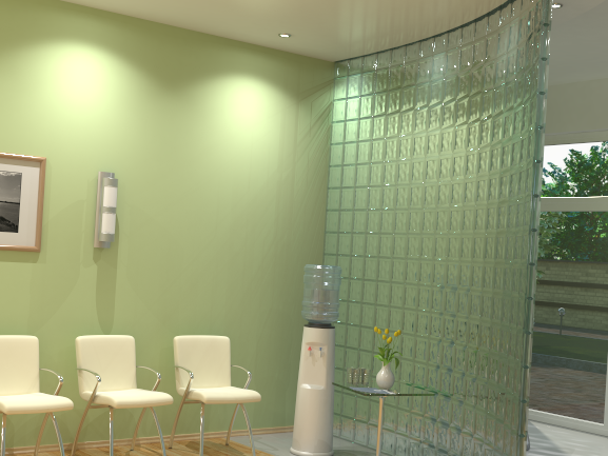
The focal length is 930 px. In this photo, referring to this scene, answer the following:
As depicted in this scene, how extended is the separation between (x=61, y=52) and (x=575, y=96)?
519 cm

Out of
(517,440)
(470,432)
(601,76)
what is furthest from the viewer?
(601,76)

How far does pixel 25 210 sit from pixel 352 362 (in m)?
3.02

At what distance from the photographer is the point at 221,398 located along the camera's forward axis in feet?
22.8

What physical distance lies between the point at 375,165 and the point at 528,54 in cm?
235

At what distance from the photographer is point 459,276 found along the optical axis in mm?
6745

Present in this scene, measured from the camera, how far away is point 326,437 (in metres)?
7.31

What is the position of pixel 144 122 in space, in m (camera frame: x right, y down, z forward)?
(-1.25, -0.83, 7.40)

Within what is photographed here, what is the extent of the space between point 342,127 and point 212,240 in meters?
1.61

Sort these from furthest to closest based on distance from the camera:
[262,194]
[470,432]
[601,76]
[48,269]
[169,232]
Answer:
[601,76] → [262,194] → [169,232] → [48,269] → [470,432]

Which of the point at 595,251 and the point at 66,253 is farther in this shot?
the point at 595,251

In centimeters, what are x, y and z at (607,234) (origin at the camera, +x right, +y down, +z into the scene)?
(300, 6, 921)

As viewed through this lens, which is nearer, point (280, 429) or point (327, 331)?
point (327, 331)

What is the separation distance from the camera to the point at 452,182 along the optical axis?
695 cm

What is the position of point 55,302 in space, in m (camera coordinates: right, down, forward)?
(-1.85, 0.56, 6.96)

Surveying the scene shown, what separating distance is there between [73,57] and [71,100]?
12.7 inches

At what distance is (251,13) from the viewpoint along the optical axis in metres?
6.99

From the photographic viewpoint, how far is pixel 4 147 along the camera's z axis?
6725 mm

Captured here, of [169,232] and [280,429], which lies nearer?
[169,232]

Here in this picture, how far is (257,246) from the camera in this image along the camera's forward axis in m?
8.06

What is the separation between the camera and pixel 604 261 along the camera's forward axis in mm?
9216

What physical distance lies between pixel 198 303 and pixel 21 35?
2.50 metres

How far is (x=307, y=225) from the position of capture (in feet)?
27.5
